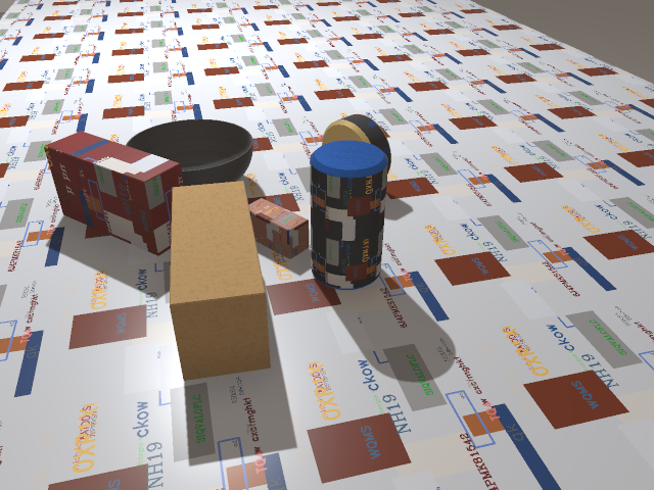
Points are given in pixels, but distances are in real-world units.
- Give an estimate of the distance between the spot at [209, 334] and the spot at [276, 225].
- 16.9 cm
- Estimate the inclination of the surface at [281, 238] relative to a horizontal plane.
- 90°
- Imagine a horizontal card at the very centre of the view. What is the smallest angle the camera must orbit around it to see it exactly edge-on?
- 34°
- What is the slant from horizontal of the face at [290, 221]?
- 0°
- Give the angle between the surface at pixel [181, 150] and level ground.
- 51°
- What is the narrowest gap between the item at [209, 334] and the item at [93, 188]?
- 1.6 cm
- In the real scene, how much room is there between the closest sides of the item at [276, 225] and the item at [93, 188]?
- 5.5 cm
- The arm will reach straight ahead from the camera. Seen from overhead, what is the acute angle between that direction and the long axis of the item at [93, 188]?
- 58°
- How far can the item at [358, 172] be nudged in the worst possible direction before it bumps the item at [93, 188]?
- 13.8 cm
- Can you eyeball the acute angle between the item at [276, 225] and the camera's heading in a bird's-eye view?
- 50°
